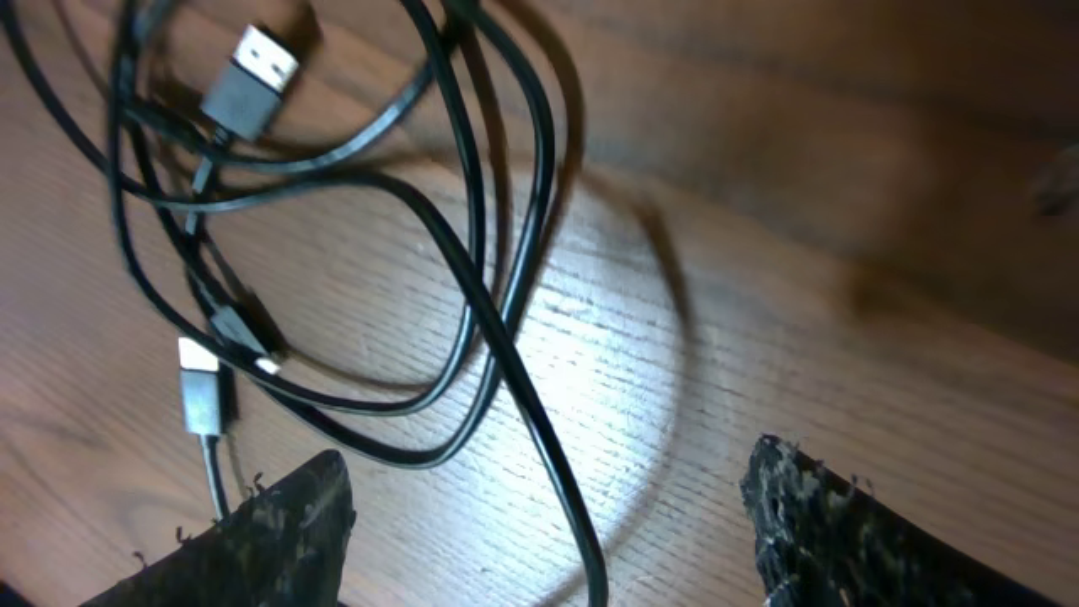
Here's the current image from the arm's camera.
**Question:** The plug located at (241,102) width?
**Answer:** about 1.6 cm

